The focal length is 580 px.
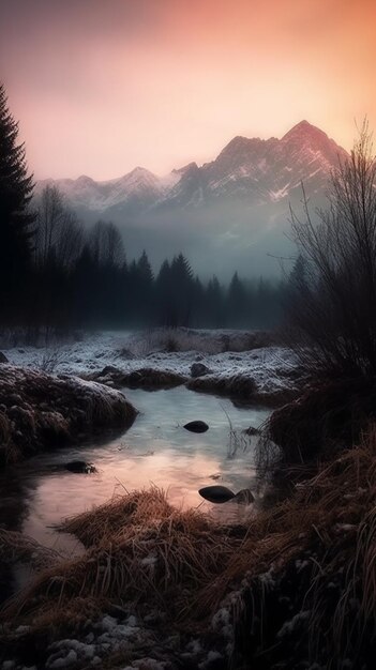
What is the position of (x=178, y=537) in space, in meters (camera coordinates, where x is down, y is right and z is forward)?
(1.75, -0.08, 5.02)

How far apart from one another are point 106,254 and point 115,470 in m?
69.0

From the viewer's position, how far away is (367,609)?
10.0 feet

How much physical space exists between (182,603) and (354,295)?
6.57 meters

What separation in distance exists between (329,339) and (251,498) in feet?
11.7

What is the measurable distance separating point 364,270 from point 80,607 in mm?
7294

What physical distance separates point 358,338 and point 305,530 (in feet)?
19.3

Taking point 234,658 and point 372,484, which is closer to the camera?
point 234,658

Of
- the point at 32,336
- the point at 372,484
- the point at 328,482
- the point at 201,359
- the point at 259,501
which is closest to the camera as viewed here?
the point at 372,484

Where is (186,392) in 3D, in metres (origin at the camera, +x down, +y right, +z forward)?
(1.93, -0.04, 19.62)

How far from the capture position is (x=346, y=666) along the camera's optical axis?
9.75 ft

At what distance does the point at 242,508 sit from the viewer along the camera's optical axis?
6.96 m

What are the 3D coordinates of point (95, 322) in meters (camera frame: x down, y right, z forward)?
(-1.24, -9.30, 58.75)

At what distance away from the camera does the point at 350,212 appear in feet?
33.3

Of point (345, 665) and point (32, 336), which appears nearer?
point (345, 665)

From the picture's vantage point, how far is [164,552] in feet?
15.8

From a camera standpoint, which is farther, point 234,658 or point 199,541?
point 199,541

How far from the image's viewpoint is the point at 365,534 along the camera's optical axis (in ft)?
11.5

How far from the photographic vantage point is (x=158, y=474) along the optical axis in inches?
344

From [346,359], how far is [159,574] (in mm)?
6076

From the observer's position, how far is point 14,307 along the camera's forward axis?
114 feet

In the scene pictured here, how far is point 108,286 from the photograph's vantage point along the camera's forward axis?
65.7 m

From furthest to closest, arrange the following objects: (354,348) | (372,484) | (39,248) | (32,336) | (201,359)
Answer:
1. (39,248)
2. (32,336)
3. (201,359)
4. (354,348)
5. (372,484)
